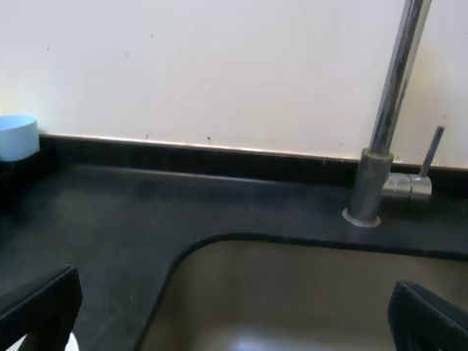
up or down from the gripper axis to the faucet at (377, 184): down
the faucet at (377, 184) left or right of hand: right
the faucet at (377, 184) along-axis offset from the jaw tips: 0.268 metres
